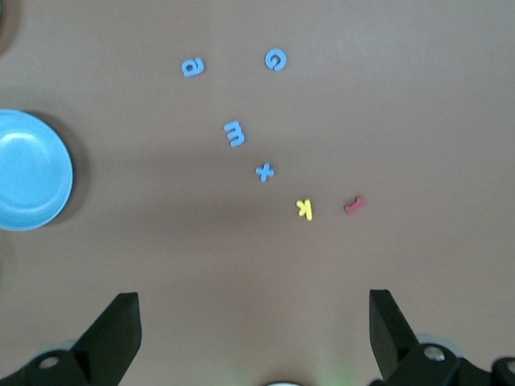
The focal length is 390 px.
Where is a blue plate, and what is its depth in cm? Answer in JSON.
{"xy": [12, 161], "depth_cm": 63.7}
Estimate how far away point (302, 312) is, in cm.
68.2
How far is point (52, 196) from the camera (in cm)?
64.5
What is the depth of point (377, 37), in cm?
59.9
